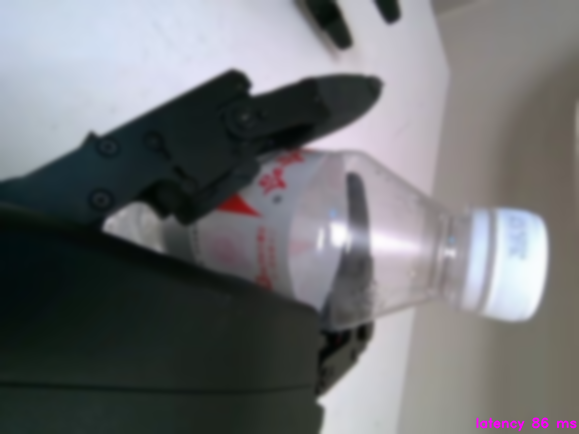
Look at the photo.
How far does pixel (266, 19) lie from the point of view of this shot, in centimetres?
31.5 centimetres.
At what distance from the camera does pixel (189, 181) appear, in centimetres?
7.9 centimetres.
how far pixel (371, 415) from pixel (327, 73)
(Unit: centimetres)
47.3 centimetres.
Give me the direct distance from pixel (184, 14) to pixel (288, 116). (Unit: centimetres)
20.2 centimetres.
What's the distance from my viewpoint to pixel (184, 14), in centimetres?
24.1 centimetres.
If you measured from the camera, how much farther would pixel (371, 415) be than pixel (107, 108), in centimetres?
31.9 centimetres.
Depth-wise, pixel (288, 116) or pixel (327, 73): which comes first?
Pixel (288, 116).
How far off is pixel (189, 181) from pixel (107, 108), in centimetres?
15.3 centimetres.
